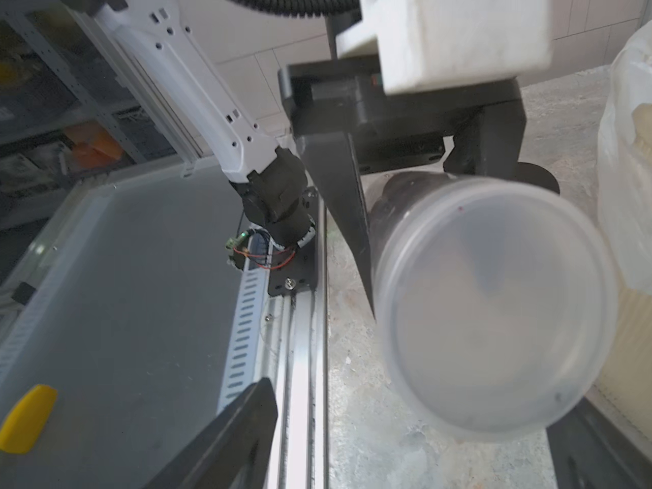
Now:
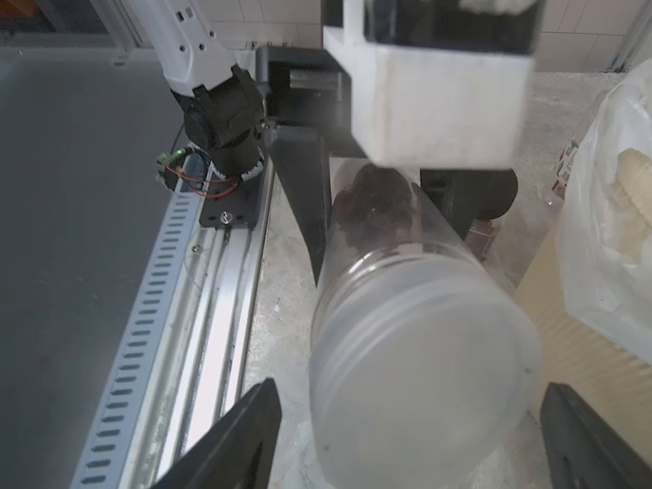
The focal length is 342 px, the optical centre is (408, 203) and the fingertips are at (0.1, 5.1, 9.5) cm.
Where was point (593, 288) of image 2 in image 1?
out of view
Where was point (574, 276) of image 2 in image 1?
[628, 250]
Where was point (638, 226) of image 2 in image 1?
out of view
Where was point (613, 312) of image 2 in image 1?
out of view
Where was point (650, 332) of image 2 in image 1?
out of view
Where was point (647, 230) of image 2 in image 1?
out of view
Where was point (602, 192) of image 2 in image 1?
[632, 157]
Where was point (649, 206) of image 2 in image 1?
out of view
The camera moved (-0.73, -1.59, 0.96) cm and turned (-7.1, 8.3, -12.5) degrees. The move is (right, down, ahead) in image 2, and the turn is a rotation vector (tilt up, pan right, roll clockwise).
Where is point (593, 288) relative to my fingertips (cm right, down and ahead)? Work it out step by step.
Same point in image 1: out of view, so can't triangulate
Estimated depth ≈ 17.3 cm
Right of the camera ≈ 9.4 cm
Down from the camera ≈ 4.0 cm
From the fingertips = (right, down, depth) − fingertips = (9.4, 4.0, 17.3) − (0.1, 5.1, 9.5) = (9.3, -1.1, 7.8) cm
Between the fingers? no
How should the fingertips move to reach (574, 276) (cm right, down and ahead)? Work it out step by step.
Same point in image 1: (628, 250)
Lens distortion: small
With the camera's turn undone = (628, 250) rotated by (7.1, -8.3, 12.5) degrees = (552, 243)
Shift in y = 243 − 276 = -33 px
Pixels from centre = 243 − 203 = 40 px
Depth = (focal length × move down − pixels from centre × move ahead) ÷ shift = (342 × (-1.59) − 40 × 0.96) ÷ (-33) = (-543.78 − 38.4) ÷ (-33) = -582.18 ÷ (-33) = 17.6 cm
Right of the camera ≈ 8.6 cm
Down from the camera ≈ 3.5 cm
From the fingertips = (right, down, depth) − fingertips = (8.6, 3.5, 17.6) − (0.1, 5.1, 9.5) = (8.5, -1.6, 8.1) cm
Between the fingers? no
